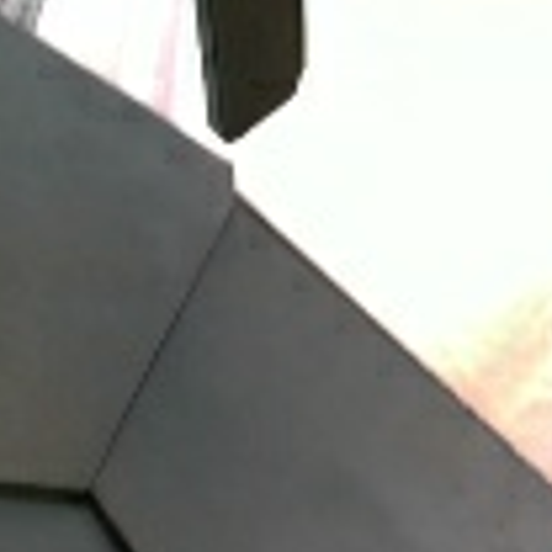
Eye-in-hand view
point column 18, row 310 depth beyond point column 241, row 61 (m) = 0.329
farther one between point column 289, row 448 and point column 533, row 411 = point column 533, row 411
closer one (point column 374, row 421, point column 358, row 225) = point column 374, row 421
